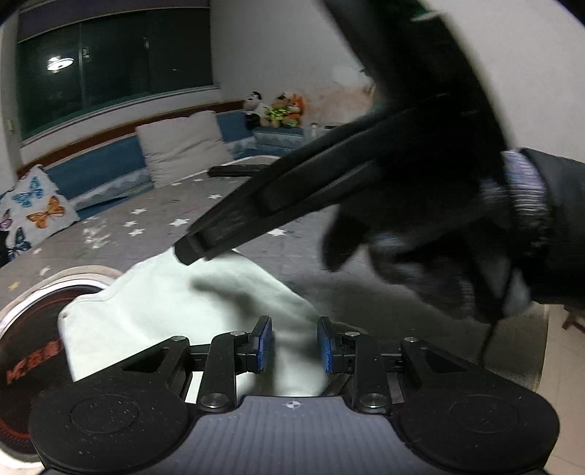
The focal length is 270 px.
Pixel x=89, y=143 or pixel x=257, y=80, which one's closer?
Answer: Pixel x=89, y=143.
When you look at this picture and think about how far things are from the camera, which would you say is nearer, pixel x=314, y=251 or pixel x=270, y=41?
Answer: Pixel x=314, y=251.
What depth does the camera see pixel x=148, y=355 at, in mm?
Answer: 80 mm.
